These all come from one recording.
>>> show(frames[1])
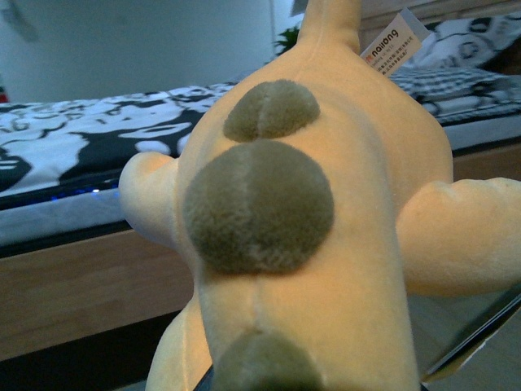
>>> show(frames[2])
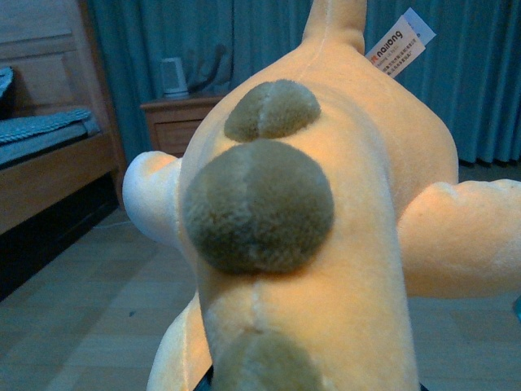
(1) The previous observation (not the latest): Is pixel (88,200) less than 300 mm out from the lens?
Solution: Nope.
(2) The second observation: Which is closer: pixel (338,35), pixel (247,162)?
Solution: Closer: pixel (247,162)
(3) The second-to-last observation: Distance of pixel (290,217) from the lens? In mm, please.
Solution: 60 mm, roughly.
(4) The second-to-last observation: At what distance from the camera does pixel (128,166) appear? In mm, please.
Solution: 166 mm, roughly.
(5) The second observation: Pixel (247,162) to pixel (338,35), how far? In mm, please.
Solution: Around 124 mm.
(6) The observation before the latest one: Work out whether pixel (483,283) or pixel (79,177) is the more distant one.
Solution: Pixel (79,177) is the more distant one.
